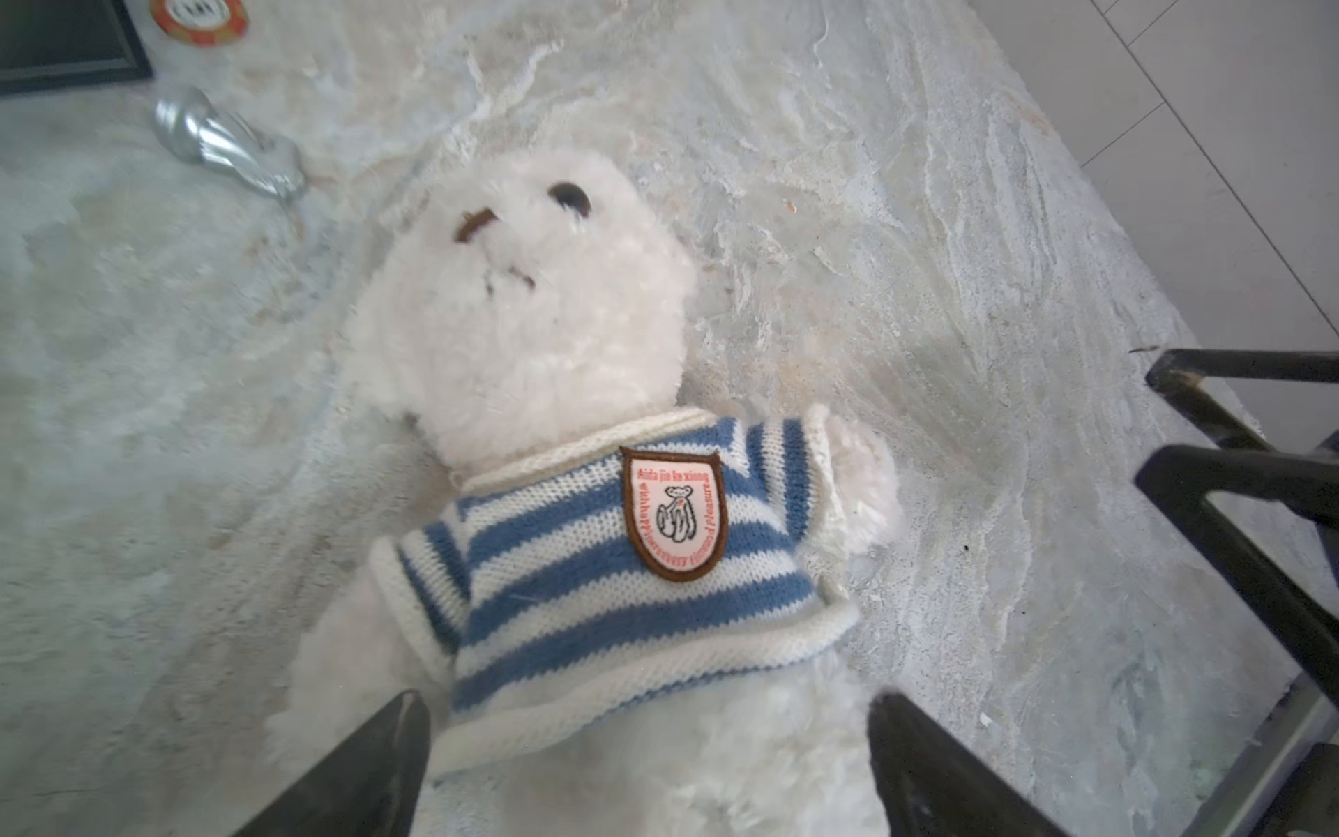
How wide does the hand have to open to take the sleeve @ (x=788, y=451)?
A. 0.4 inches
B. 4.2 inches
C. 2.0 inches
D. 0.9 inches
D
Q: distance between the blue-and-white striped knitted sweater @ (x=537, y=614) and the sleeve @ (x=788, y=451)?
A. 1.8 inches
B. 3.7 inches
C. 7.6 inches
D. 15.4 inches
B
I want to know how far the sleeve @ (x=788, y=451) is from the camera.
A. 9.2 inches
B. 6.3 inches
B
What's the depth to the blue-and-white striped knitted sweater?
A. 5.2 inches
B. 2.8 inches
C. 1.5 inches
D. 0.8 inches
A
